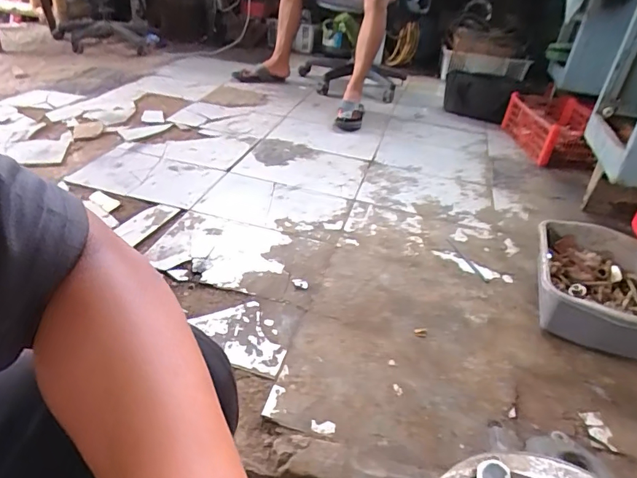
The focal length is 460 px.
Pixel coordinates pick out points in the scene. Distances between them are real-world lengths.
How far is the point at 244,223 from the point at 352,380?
493 mm

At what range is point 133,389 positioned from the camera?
8.70 inches

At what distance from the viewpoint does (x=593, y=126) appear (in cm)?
115.4

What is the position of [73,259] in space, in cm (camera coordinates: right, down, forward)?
(-13.0, 1.1, 24.1)

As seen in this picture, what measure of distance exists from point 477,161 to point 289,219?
65.2 centimetres

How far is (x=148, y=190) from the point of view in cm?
119.6

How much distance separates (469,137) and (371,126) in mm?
326

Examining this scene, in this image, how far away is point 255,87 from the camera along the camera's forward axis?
5.597ft

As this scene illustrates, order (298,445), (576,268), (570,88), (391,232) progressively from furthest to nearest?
(570,88) → (391,232) → (576,268) → (298,445)

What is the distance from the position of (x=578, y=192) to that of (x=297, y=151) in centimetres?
80.7

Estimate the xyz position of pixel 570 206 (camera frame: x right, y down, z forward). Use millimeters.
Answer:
(678, -89, 1278)

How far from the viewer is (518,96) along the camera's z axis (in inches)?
58.71

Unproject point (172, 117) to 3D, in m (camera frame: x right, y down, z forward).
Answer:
(-0.491, -0.409, 1.540)

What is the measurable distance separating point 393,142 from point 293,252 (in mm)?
641

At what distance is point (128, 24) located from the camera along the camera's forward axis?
1980 mm

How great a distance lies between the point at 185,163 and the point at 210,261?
1.339 feet

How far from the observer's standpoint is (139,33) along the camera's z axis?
1917 mm

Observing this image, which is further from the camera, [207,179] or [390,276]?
[207,179]

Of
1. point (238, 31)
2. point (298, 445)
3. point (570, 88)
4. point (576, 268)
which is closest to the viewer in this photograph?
point (298, 445)

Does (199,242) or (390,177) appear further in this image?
(390,177)

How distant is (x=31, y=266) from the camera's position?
0.223 metres

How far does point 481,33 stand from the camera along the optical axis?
60.69 inches

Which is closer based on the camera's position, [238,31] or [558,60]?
[558,60]
